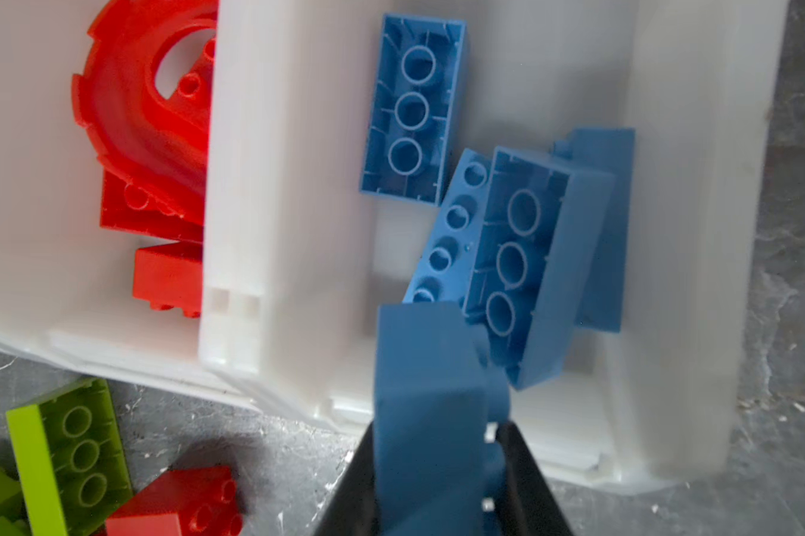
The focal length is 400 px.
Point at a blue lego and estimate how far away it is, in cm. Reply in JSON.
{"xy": [415, 109], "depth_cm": 14.6}
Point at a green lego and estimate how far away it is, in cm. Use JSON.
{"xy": [65, 435], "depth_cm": 18.9}
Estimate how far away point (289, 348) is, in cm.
11.4
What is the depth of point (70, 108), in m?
0.16
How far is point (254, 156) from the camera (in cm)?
10.2
